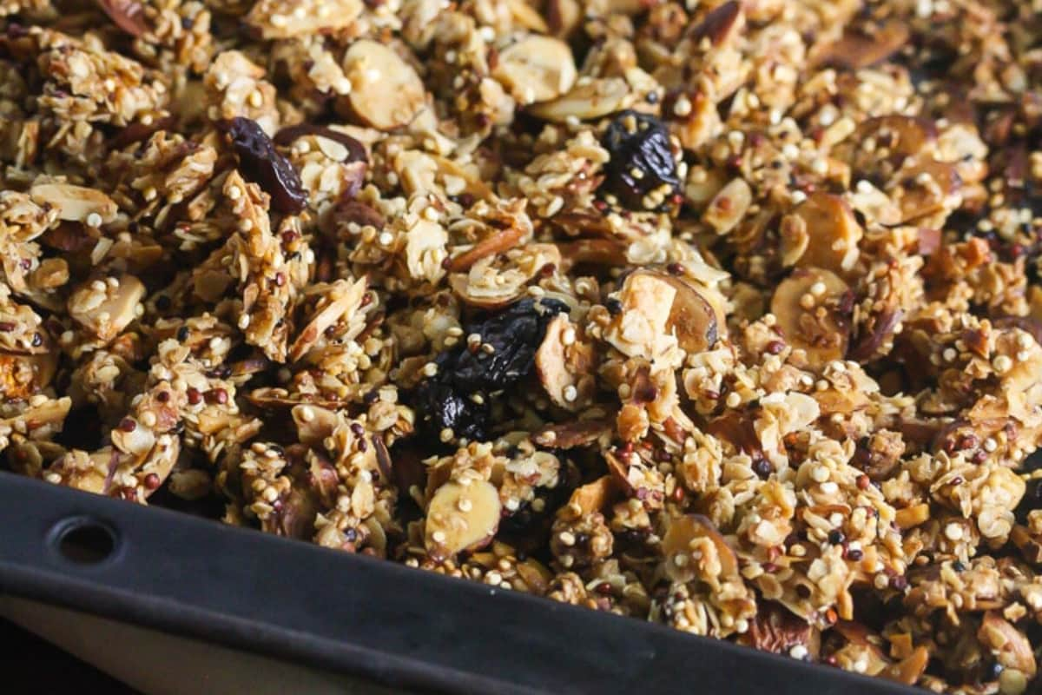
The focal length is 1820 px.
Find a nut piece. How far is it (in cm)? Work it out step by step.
Pixel: (662, 316)
Opposite edges: (620, 314), (715, 319)
Size in pixels = sqrt((715 - 620)**2 + (319 - 314)**2) = 95 px
Actual size ~ 1.3 cm
Distance from the camera = focal length * actual size / size in pixels = 1820 * 1.3 / 95 = 24.9 cm
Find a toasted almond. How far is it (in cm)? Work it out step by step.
Pixel: (587, 100)
Opposite edges: (530, 113), (629, 89)
Size in pixels = sqrt((629 - 530)**2 + (113 - 89)**2) = 102 px
Actual size ~ 1.5 cm
Distance from the camera = focal length * actual size / size in pixels = 1820 * 1.5 / 102 = 26.8 cm
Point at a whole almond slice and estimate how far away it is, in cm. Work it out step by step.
Pixel: (807, 318)
Opposite edges: (798, 268), (827, 362)
Size in pixels = sqrt((827 - 798)**2 + (362 - 268)**2) = 98 px
Actual size ~ 1.4 cm
Distance from the camera = focal length * actual size / size in pixels = 1820 * 1.4 / 98 = 26.0 cm
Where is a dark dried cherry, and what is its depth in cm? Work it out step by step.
Pixel: (484, 369)
Opposite edges: (426, 429), (548, 299)
Size in pixels = sqrt((548 - 426)**2 + (429 - 299)**2) = 178 px
Actual size ~ 2.3 cm
Distance from the camera = focal length * actual size / size in pixels = 1820 * 2.3 / 178 = 23.5 cm
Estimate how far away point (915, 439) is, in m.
0.24
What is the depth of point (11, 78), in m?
0.26
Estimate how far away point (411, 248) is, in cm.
24.4
